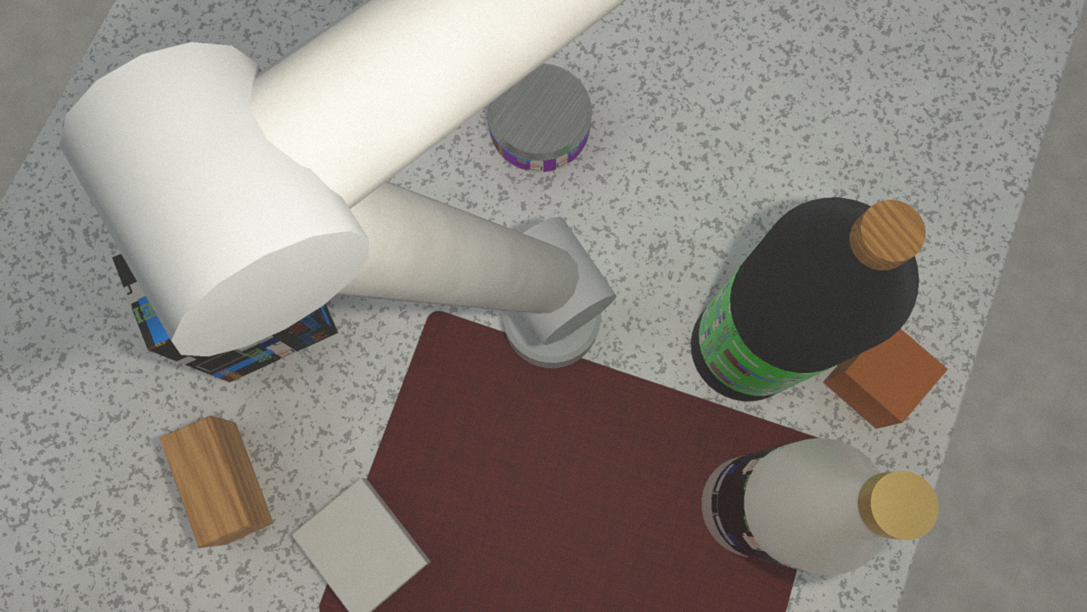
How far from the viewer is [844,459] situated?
48.5 cm

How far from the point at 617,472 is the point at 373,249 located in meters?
0.446

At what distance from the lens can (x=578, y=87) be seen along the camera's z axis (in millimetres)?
731

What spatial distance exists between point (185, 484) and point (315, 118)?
482mm

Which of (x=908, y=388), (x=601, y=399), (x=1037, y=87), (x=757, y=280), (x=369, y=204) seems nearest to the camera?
(x=369, y=204)

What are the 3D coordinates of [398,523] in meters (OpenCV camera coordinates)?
(-0.109, 0.164, 0.679)

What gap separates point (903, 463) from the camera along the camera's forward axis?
701mm

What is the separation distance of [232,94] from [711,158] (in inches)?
22.53

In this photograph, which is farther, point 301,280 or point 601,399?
point 601,399

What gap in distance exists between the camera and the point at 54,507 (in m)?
0.693

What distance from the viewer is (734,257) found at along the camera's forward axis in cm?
73.7

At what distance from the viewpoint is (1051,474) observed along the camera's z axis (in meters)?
1.460

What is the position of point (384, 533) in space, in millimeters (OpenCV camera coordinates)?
(-118, 168, 666)

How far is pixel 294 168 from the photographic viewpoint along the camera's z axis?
0.761 feet

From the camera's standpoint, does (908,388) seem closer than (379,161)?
No

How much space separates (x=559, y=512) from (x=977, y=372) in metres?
1.075

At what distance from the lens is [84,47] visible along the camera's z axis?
1.623 metres

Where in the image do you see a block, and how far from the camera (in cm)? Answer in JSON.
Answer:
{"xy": [887, 380], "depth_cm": 66.1}
